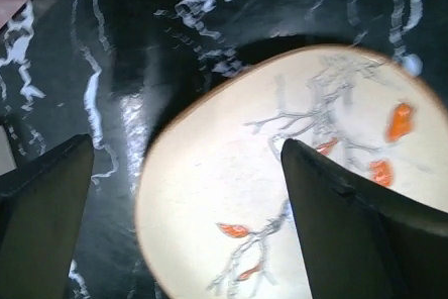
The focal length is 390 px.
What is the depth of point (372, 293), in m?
0.077
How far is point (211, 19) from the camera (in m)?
0.232
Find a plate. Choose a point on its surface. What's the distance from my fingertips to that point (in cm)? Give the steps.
Where the fingertips would meet: at (188, 146), depth ~ 14.9 cm
Plate: at (215, 227), depth ~ 25.6 cm
Ahead = object depth - fingertip depth = 25.6 - 14.9 = 10.7 cm
Right of the fingertips ~ 1.6 cm
Down from the fingertips ~ 6.7 cm
Straight-line distance = sqrt(ahead**2 + right**2 + down**2) = sqrt(10.7**2 + 1.6**2 + 6.7**2) = 12.7 cm
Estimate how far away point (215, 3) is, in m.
0.230
